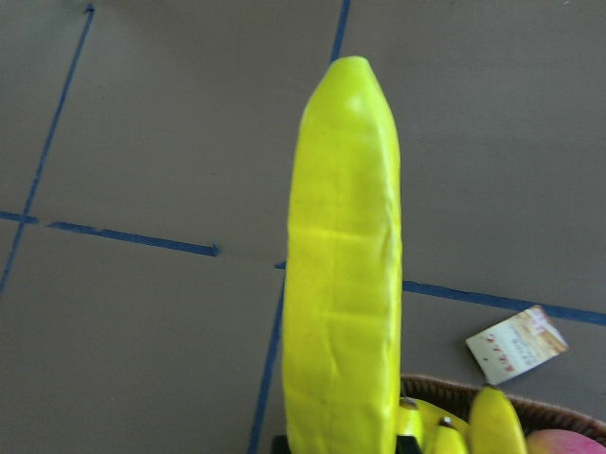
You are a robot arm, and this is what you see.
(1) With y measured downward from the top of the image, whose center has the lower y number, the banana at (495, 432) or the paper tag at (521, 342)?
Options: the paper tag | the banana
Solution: the paper tag
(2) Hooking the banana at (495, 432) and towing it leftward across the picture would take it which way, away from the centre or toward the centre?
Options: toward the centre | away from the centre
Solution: toward the centre
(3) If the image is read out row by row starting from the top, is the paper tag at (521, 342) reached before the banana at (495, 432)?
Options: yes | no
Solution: yes
